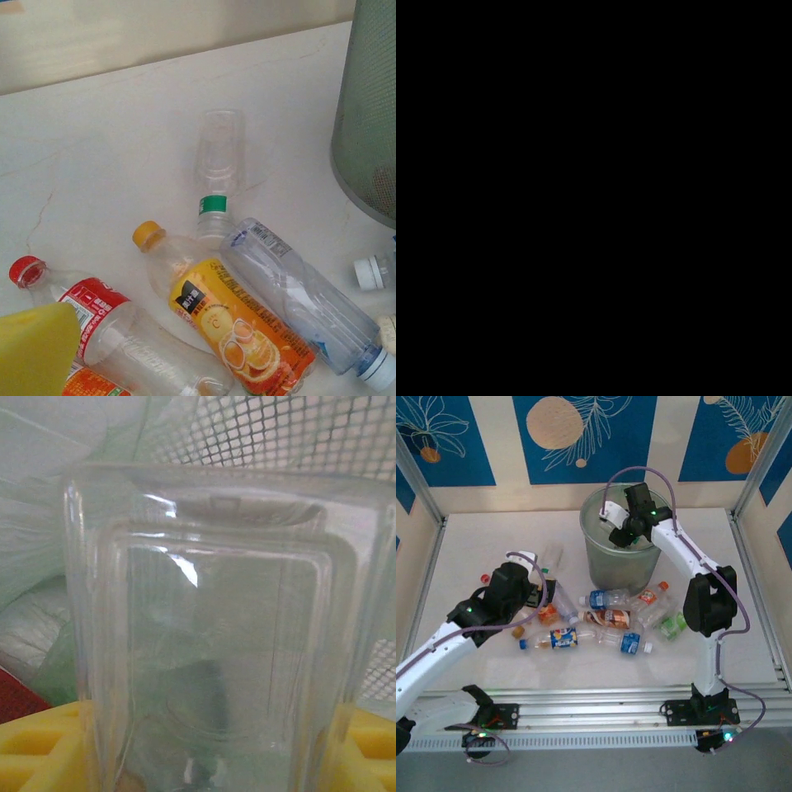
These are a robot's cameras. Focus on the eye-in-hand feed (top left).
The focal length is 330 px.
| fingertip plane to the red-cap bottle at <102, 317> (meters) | 0.130 |
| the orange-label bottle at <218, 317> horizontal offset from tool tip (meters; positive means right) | -0.015 |
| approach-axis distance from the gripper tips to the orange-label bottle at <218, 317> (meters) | 0.128 |
